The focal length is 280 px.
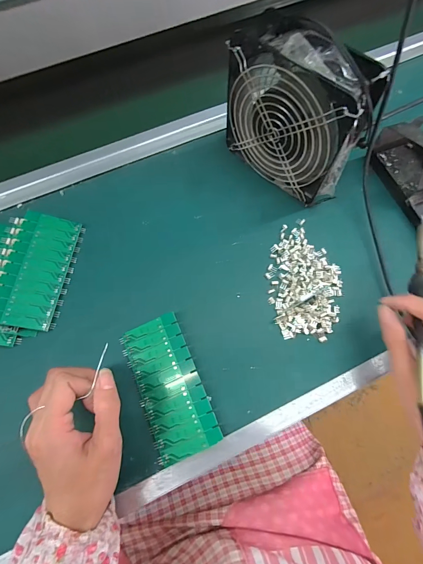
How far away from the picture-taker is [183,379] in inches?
11.47

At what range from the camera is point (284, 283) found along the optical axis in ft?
1.094

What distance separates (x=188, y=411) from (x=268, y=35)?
392mm

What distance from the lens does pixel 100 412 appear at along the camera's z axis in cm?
21.8

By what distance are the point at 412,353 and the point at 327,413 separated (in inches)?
34.45

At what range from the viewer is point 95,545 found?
0.679 feet

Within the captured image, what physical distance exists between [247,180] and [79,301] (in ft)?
0.882

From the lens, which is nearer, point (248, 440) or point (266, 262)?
point (248, 440)

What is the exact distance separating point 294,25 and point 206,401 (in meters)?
0.377

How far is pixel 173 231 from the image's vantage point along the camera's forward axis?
36.8cm

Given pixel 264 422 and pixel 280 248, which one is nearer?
pixel 264 422

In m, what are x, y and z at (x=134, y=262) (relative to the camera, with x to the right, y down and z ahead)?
(-0.098, -0.025, 0.359)

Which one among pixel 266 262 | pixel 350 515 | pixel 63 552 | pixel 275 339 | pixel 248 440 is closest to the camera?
pixel 63 552

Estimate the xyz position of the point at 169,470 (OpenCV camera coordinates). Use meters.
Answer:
(-0.041, 0.181, 0.271)

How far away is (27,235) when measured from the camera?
340 millimetres

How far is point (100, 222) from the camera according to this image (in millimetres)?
370

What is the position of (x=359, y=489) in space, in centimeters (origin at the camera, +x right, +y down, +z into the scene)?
(48.0, 67.2, 91.4)

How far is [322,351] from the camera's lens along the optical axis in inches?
12.11

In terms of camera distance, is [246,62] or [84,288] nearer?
[246,62]

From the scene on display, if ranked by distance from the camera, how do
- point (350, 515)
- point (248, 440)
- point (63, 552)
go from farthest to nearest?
1. point (350, 515)
2. point (248, 440)
3. point (63, 552)

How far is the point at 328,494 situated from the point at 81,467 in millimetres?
362

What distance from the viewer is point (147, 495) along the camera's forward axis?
0.870 ft

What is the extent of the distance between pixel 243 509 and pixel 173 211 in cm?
40.0
